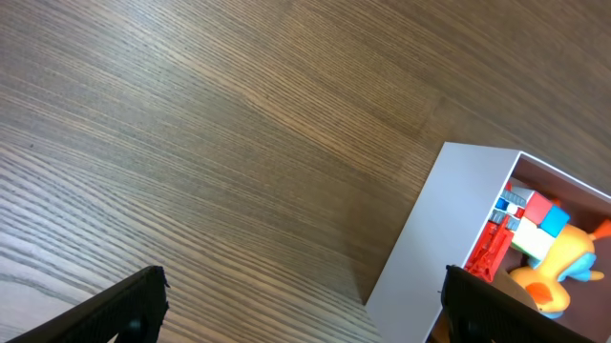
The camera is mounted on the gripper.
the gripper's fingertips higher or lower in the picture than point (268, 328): higher
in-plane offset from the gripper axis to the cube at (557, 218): right 0.23 m / down 0.09 m
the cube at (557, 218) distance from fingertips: 0.29 m
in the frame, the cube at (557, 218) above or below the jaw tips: above
